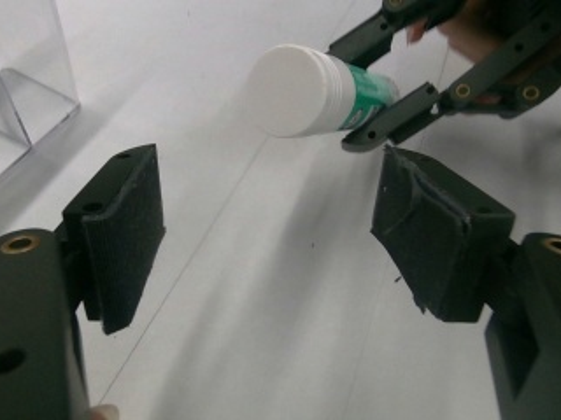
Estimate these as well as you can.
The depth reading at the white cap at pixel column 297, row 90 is 121 millimetres.
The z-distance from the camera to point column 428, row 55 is 337 millimetres.
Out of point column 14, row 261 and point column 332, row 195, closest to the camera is point column 14, row 261.
